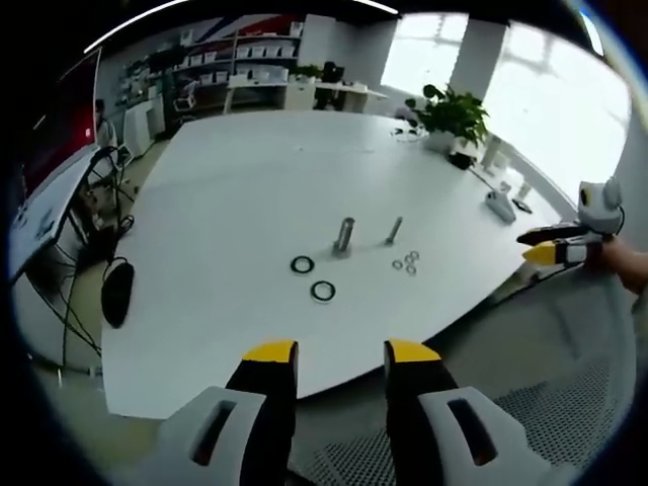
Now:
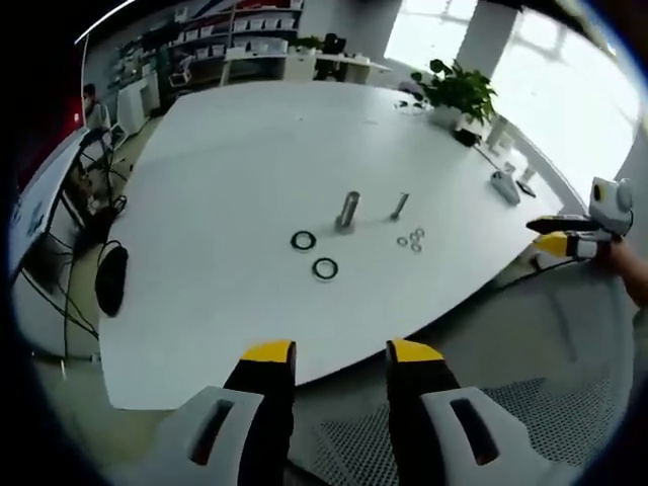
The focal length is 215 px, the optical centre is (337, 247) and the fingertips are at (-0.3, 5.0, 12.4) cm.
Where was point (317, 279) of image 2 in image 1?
[315, 301]
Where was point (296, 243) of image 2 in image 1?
[295, 267]
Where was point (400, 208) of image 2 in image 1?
[394, 232]
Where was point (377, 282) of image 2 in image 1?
[373, 303]
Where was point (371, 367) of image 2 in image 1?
[369, 382]
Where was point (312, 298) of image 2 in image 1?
[310, 318]
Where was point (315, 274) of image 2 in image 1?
[313, 296]
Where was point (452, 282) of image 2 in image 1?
[447, 301]
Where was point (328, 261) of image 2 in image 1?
[325, 284]
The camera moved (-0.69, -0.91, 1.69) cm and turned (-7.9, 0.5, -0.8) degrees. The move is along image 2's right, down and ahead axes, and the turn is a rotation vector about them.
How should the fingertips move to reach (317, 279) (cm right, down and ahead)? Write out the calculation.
Match in image 1: (315, 301)
Lens distortion: small
Without the rotation = (315, 301) rotated by (7.9, -0.5, 0.8) degrees = (313, 270)
Disparity in y = 270 - 279 = -9 px, too small to triangulate
Estimated depth: about 27.6 cm
Right of the camera: about -2.7 cm
Down from the camera: about 4.3 cm
Offset = (right, down, depth) - fingertips = (-2.7, 4.3, 27.6) - (-0.3, 5.0, 12.4) = (-2.4, -0.7, 15.2) cm
If I closed now, would that point be between the fingertips? no
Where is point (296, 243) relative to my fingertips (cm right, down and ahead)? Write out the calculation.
Match in image 1: (295, 267)
Lens distortion: small
Without the rotation = (295, 267) rotated by (7.9, -0.5, 0.8) degrees = (293, 237)
Disparity in y = 237 - 243 = -6 px, too small to triangulate
Estimated depth: about 29.9 cm
Right of the camera: about -5.9 cm
Down from the camera: about -0.5 cm
Offset = (right, down, depth) - fingertips = (-5.9, -0.5, 29.9) - (-0.3, 5.0, 12.4) = (-5.6, -5.5, 17.5) cm
If I closed now, would that point be between the fingertips? no
